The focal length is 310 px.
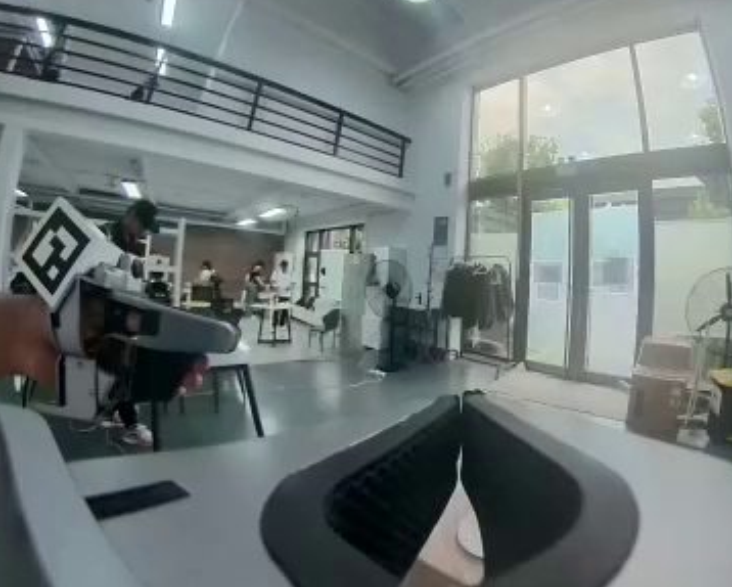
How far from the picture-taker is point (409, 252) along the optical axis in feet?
15.529

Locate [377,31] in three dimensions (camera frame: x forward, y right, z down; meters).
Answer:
(3.836, -0.104, -4.007)

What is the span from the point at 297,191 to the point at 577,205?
12.247 feet

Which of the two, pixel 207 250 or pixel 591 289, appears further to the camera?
pixel 207 250

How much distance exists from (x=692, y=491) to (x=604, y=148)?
368.8cm

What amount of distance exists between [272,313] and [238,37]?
13.305ft

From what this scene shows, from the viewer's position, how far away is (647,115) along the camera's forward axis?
2.100 m

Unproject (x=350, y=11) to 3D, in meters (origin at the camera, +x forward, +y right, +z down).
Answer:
(3.527, -0.538, -4.058)

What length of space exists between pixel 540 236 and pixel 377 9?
420.4 cm

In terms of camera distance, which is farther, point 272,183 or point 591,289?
point 272,183

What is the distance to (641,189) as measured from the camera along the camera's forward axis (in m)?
2.308

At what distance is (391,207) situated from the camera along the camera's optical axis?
470.3cm

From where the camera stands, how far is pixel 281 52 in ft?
10.948

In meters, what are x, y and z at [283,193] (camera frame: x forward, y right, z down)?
(4.461, -1.250, -1.408)

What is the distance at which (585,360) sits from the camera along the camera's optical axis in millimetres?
3008

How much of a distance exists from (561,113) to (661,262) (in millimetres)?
2346

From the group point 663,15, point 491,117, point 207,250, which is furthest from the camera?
point 207,250

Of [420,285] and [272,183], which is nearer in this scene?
[272,183]

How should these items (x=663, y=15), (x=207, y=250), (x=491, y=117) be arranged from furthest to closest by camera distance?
(x=207, y=250) → (x=491, y=117) → (x=663, y=15)

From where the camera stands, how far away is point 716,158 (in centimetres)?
155.7

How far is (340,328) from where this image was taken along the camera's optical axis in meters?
5.258

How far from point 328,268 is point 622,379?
192.72 inches

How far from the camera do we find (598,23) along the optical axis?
2.193 metres
